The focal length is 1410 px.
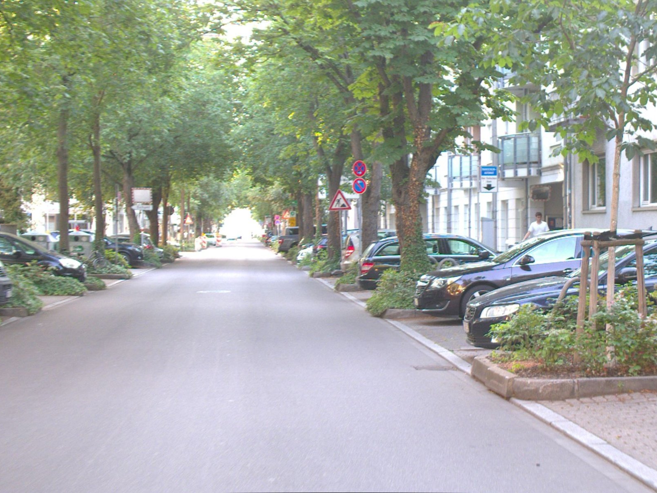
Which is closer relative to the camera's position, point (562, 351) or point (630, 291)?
point (562, 351)

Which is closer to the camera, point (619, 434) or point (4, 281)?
point (619, 434)

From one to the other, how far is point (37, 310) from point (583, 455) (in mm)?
17939

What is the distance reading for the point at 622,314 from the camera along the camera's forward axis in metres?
13.1

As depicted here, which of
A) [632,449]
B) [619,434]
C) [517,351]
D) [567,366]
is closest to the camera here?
[632,449]

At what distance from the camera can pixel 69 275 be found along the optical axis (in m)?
35.8

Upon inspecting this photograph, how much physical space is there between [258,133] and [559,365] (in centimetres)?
4846

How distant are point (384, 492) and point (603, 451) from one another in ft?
7.73

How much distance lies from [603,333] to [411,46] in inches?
370

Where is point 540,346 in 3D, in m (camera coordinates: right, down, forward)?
(2.00, 0.94, 13.31)

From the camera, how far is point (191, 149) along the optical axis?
74.2 meters

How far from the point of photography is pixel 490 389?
14.4 meters

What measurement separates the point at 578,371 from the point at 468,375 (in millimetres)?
2547

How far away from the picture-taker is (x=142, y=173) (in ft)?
216

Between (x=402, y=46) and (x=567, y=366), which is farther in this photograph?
(x=402, y=46)

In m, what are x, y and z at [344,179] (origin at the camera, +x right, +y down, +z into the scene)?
(0.57, -2.32, 49.28)

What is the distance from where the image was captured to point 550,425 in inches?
462

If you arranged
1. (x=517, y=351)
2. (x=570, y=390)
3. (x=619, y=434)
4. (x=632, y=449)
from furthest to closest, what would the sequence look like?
(x=517, y=351) → (x=570, y=390) → (x=619, y=434) → (x=632, y=449)

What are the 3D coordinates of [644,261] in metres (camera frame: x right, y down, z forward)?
(3.15, 0.15, 13.98)

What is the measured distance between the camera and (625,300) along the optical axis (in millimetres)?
14578

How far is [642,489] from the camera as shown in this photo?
28.9 ft

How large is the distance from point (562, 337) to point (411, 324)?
10.3 meters

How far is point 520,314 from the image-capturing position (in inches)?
629
